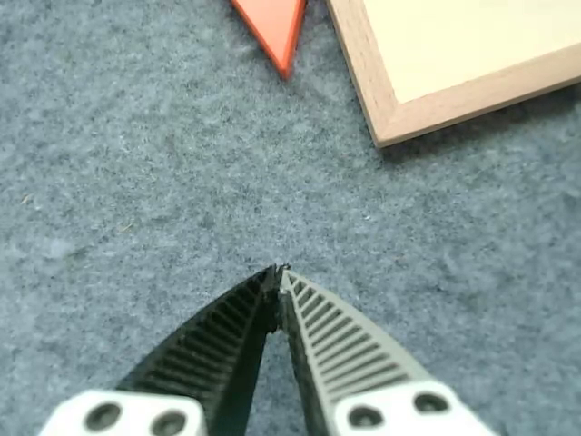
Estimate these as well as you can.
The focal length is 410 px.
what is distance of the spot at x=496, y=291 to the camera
Approximately 121 mm.
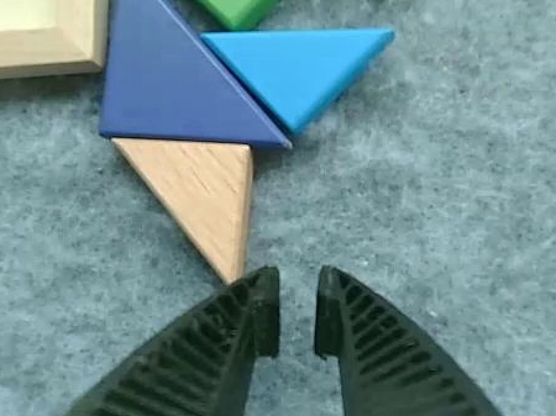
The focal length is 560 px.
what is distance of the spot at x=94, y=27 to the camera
Approximately 140 mm.
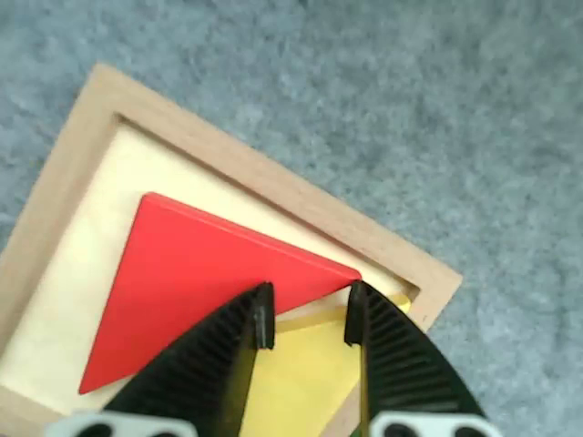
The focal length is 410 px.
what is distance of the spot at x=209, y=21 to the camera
Approximately 116 mm.
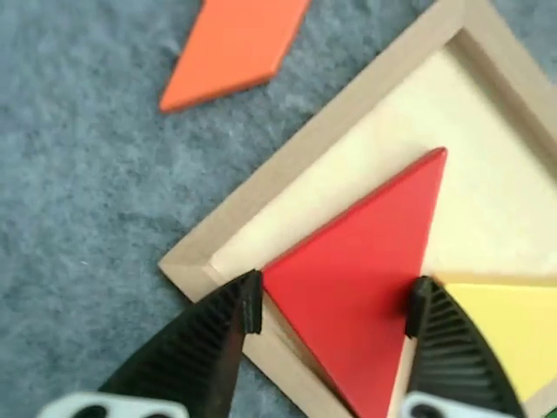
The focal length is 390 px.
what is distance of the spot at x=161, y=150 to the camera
Approximately 120 mm.
